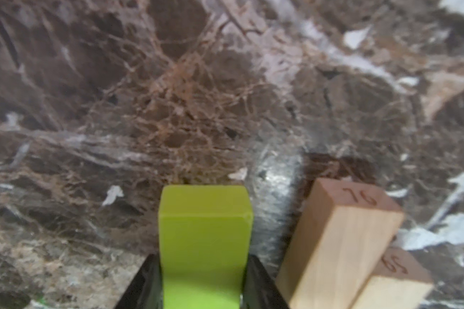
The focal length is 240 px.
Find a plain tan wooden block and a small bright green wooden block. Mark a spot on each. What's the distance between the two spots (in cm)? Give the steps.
Plain tan wooden block: pixel (351, 218), depth ≈ 7.6 cm
Small bright green wooden block: pixel (204, 214), depth ≈ 7.3 cm
Offset in the image plane ≈ 4.7 cm
Depth offset = 7.6 - 7.3 = 0.3 cm
Straight-line distance = √(offset in the image plane² + depth offset²) = √(4.7² + 0.3²) = 4.7 cm
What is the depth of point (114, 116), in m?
0.077
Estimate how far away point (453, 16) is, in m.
0.067
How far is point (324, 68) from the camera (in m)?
0.072
